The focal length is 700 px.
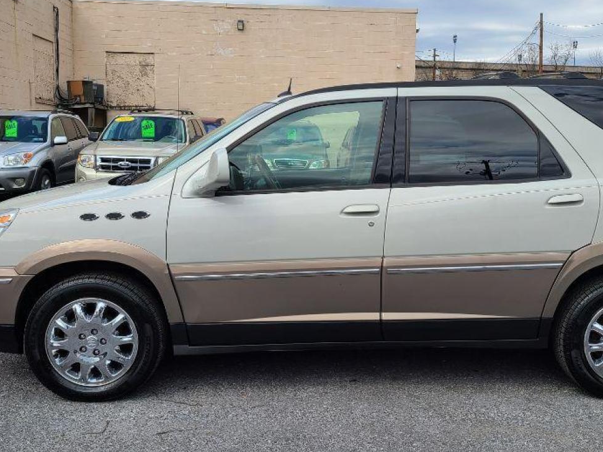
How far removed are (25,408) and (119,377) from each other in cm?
53

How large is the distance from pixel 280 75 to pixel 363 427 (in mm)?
20279

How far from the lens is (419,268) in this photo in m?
3.86

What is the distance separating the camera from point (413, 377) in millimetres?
4351

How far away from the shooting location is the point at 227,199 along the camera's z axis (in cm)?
391

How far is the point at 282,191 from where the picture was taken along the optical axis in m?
3.94

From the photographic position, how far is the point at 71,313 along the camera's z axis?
3985 mm

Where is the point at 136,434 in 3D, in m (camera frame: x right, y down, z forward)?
(-0.83, 1.05, 3.64)

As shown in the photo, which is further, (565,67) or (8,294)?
(565,67)

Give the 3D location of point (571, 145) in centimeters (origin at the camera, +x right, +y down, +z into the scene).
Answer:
(154, -46, 392)

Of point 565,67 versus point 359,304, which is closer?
point 359,304

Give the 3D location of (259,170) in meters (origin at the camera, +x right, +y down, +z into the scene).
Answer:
(-0.24, -0.31, 4.00)

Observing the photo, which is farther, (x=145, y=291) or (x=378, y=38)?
(x=378, y=38)

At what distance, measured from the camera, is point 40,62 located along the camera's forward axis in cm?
2050

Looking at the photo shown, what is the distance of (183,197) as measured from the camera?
12.9 feet

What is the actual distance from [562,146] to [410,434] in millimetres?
1814

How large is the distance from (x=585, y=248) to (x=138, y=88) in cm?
2111

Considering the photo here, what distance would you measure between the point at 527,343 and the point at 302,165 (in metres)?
1.64

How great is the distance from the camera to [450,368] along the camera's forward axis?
177 inches

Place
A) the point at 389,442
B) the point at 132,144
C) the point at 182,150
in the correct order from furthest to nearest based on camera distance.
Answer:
the point at 132,144
the point at 182,150
the point at 389,442

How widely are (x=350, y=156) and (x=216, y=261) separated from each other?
956mm

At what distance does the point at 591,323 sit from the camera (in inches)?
152

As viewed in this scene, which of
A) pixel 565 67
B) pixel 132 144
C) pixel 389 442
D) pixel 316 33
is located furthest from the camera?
pixel 565 67
